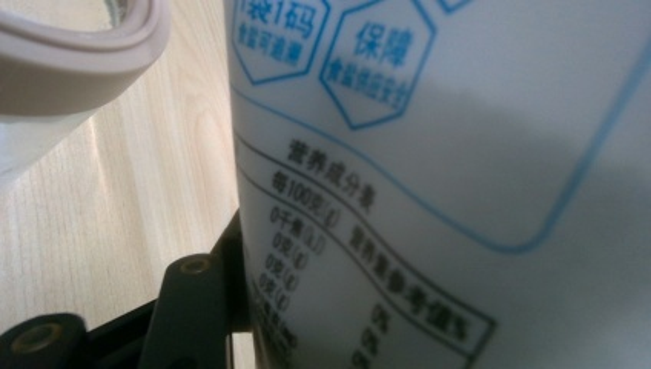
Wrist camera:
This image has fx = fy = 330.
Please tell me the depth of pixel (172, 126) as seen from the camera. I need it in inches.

8.2 inches.

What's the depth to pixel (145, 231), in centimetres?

16.2 centimetres.

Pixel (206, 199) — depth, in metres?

0.207 metres.

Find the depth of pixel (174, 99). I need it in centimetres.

21.9 centimetres.

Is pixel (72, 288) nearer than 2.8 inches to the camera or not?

Nope.

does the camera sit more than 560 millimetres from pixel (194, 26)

Nope.

